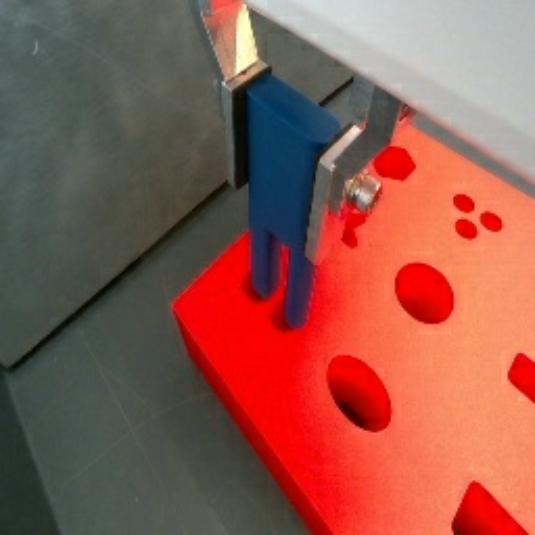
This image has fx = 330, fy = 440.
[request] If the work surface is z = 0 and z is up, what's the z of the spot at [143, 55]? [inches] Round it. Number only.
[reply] 3
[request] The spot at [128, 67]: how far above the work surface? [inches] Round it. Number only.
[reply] 3
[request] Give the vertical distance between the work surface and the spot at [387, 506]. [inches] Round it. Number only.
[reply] 2
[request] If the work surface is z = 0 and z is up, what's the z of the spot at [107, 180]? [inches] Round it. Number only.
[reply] 2
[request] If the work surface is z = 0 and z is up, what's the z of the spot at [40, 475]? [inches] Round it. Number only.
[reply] 0
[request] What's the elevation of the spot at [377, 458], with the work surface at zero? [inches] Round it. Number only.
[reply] 2
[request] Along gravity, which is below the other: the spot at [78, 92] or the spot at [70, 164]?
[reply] spot at [70, 164]
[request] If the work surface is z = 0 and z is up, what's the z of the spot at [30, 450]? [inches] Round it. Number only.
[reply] 0
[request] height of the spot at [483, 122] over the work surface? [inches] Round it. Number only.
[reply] 7
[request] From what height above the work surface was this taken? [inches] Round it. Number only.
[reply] 9
